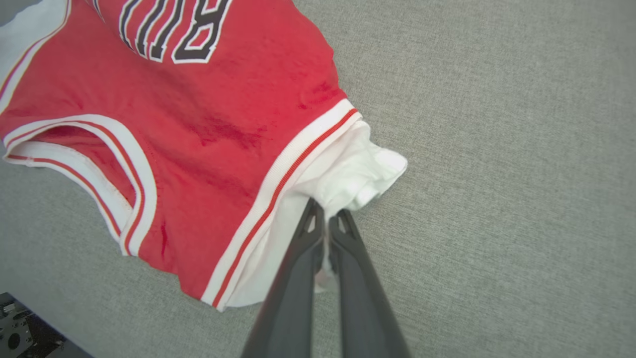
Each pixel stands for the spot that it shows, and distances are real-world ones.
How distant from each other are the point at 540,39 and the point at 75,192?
39.9 centimetres

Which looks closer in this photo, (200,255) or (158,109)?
(200,255)

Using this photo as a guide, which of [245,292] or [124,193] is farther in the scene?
[124,193]

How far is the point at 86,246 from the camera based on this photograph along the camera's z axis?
0.596 ft

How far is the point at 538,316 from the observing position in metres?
0.139

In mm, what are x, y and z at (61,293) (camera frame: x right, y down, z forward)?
(-198, 89, 179)

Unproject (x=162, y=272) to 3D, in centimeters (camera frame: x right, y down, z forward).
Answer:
(-10.9, 6.6, 17.0)

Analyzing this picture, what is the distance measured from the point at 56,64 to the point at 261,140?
0.222 meters

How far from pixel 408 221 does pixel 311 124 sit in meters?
0.087

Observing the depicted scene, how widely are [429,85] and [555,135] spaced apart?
0.306 feet

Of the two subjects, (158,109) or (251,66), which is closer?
(251,66)

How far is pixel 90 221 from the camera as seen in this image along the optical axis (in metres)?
0.185

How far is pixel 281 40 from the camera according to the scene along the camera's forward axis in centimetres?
15.1

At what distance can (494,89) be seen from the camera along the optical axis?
7.02 inches

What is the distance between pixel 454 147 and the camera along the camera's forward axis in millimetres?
167

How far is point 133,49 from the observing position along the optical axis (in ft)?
0.538

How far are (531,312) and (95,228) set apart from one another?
0.305 m

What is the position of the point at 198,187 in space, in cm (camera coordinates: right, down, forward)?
(-8.2, 0.7, 16.9)

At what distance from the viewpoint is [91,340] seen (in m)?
0.169

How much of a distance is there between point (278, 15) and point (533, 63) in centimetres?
19.6

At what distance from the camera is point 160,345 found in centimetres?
16.2
